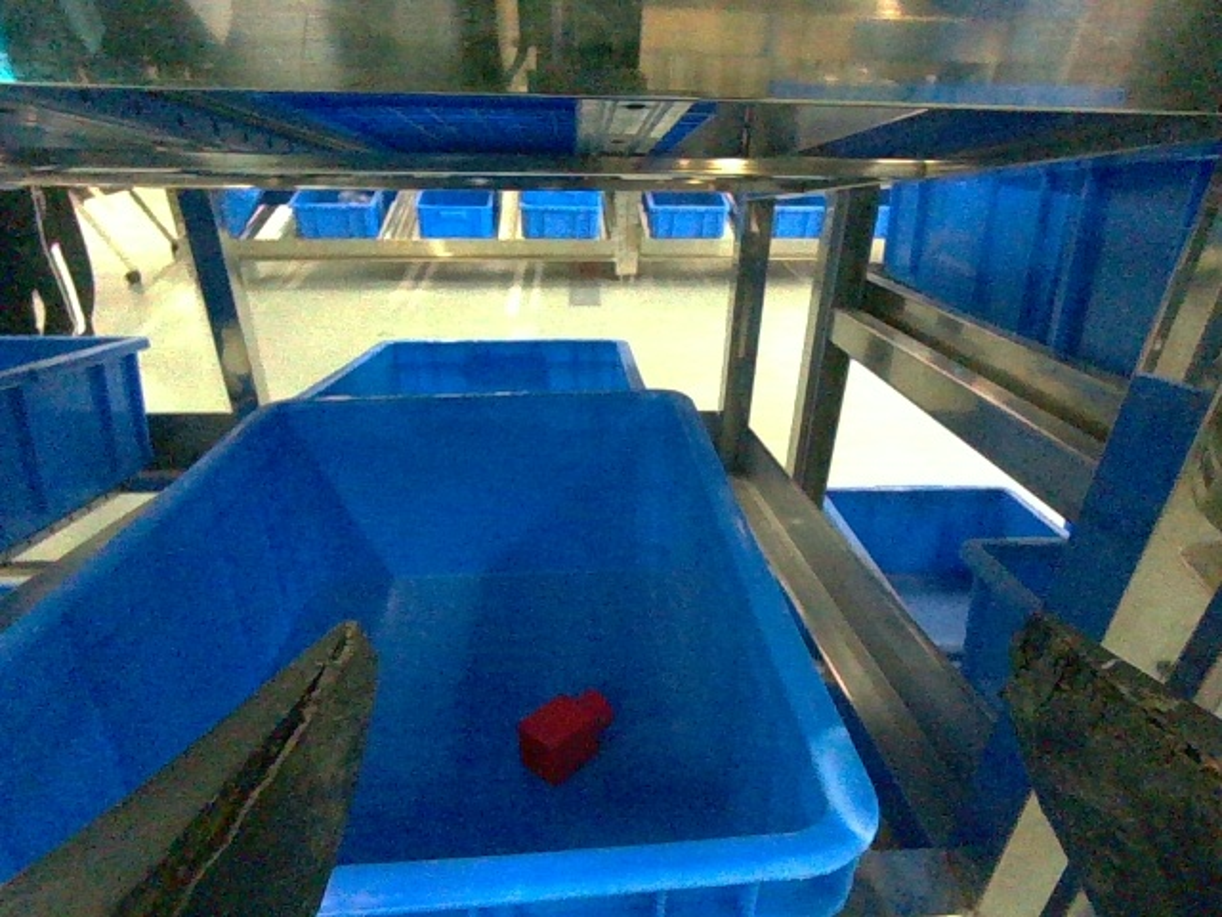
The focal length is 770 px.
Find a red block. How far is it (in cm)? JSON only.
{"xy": [568, 734], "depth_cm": 45.7}
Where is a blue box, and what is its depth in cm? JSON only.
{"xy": [193, 612], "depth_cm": 44.7}
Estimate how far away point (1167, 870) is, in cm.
7.7
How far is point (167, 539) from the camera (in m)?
0.42
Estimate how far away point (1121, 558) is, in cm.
28.4
